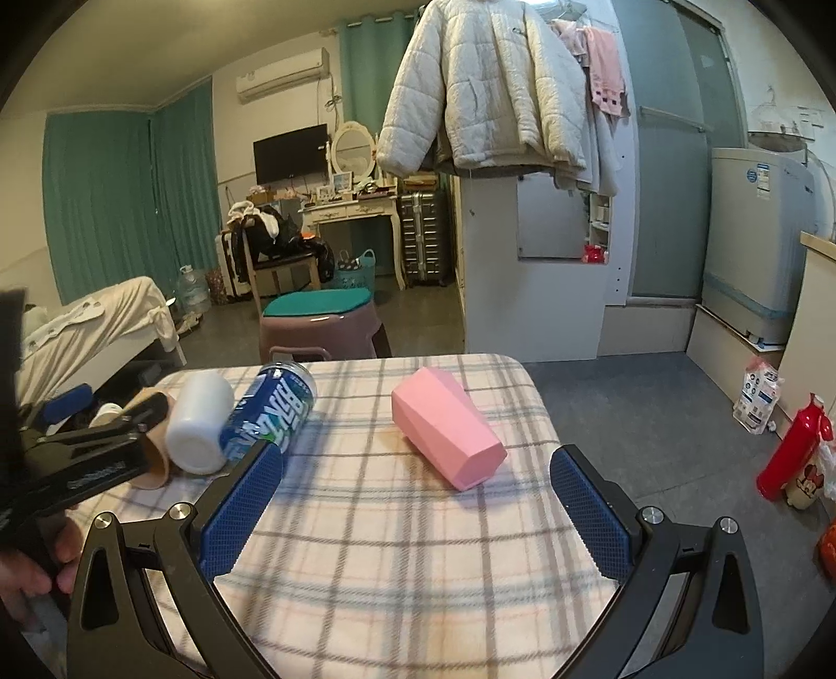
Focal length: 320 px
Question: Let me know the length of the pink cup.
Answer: Along its longest axis, the pink cup measures 10.8 cm.

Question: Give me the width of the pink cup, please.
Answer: The pink cup is roughly 5.8 cm across.

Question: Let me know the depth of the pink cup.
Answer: The pink cup appears at a camera distance of 23.5 cm.

